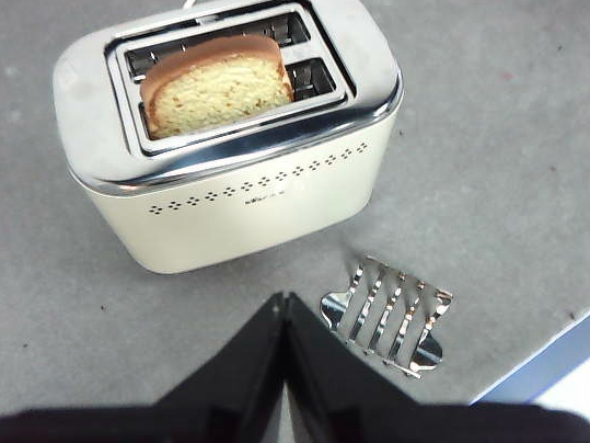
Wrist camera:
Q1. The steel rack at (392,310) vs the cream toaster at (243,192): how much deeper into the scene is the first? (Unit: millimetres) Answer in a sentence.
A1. Compared with the cream toaster at (243,192), the steel rack at (392,310) is farther from the lens by 112 mm.

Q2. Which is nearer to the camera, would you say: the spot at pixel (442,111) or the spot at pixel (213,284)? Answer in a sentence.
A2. Checking the spot at pixel (442,111) against the spot at pixel (213,284), the one with less depth is the spot at pixel (213,284).

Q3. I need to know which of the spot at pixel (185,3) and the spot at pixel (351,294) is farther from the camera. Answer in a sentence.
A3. Checking the spot at pixel (185,3) against the spot at pixel (351,294), the farther from the camera turns out to be the spot at pixel (185,3).

